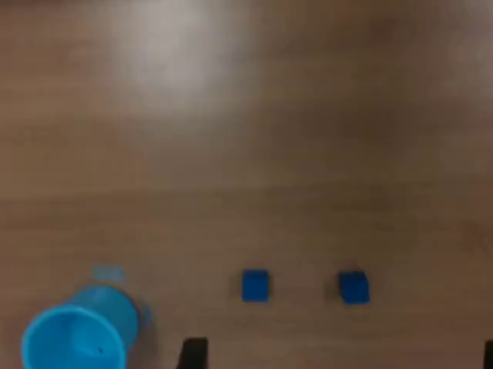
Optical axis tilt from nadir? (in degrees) 11
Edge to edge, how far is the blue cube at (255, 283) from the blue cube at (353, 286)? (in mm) 70
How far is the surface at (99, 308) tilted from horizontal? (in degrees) 82
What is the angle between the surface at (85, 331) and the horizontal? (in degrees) 6
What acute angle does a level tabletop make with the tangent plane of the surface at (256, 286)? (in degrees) 8
